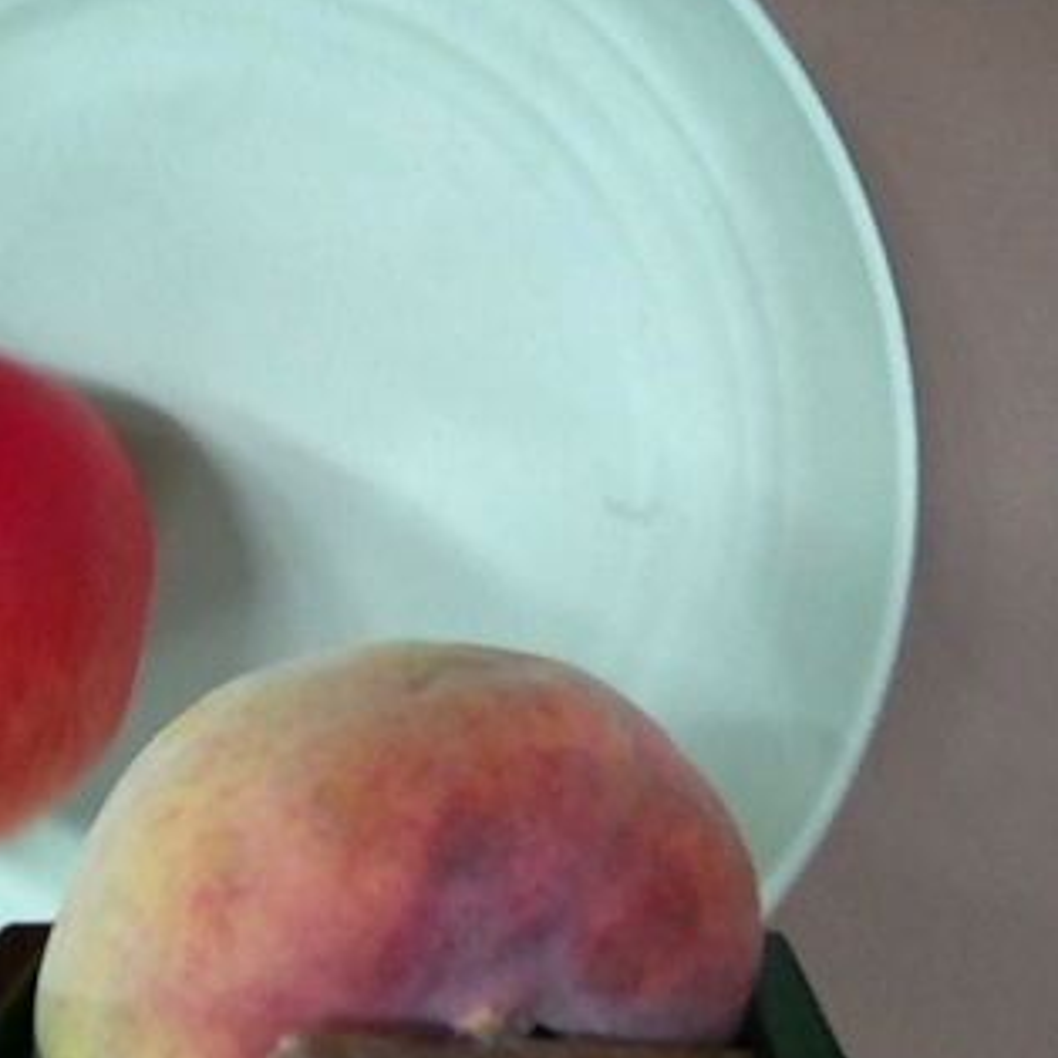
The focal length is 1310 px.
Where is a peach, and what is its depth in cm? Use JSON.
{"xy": [409, 830], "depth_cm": 11.9}
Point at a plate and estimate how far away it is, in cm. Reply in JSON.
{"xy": [200, 55], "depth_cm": 20.3}
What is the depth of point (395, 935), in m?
0.12
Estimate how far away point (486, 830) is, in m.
0.12
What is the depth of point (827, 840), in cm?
22.0
